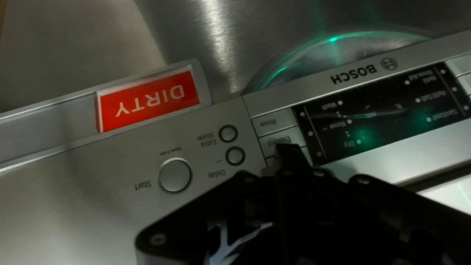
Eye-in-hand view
If this photo were flipped upside down, would the Extra Shine button at (227, 133) appear below the round Start button at (175, 175)?
1) yes
2) no

1

Would shoving the black display rightward bring it closer to the middle of the picture?
1) yes
2) no

2

If the round Start button at (175, 175) slid steadily rightward across the picture while the black display stayed put, would their side-to-side gap shrink at first?
1) no
2) yes

2

